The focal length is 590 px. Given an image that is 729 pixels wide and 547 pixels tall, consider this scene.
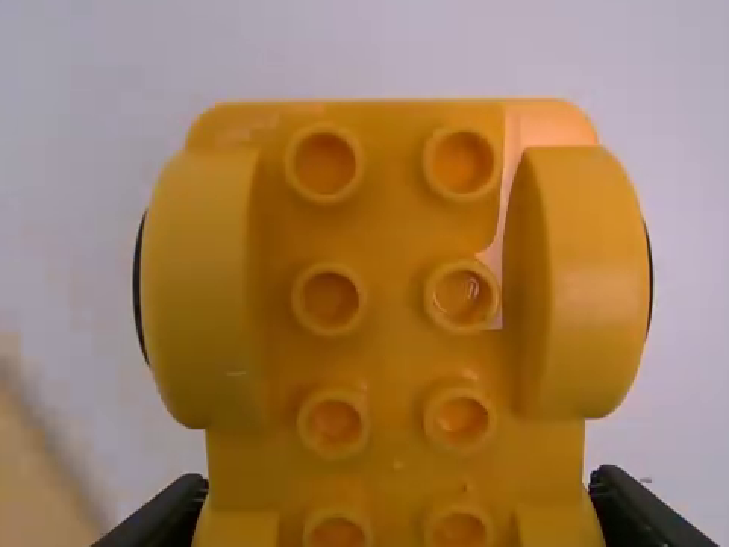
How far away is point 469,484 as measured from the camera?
0.076 m

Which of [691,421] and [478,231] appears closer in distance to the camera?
[478,231]

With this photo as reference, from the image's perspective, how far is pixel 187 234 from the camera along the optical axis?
0.219 ft

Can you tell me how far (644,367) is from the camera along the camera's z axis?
0.277 metres

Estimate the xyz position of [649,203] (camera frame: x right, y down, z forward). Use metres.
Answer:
(0.135, -0.033, 0.273)

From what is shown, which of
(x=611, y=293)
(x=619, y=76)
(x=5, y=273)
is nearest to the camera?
(x=611, y=293)

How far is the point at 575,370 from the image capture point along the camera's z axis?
0.068 m

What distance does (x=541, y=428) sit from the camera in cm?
7.5

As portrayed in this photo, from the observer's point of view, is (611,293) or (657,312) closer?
(611,293)

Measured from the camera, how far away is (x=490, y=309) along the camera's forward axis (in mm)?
72

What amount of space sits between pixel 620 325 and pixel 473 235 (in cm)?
2.0

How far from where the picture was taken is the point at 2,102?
0.967 feet

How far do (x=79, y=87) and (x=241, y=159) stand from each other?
0.262 metres

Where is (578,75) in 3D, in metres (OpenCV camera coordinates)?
(0.100, -0.093, 0.272)

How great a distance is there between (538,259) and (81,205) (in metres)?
0.278

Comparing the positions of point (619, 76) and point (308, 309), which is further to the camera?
point (619, 76)

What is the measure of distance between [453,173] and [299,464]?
42 mm

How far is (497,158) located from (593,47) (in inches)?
9.38

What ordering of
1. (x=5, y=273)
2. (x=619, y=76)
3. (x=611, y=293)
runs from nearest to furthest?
(x=611, y=293), (x=619, y=76), (x=5, y=273)

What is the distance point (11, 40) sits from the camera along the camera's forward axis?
293mm

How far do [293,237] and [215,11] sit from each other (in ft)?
0.818

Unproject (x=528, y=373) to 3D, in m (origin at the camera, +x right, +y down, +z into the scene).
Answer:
(0.020, 0.012, 0.071)

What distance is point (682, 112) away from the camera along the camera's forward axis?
0.269m
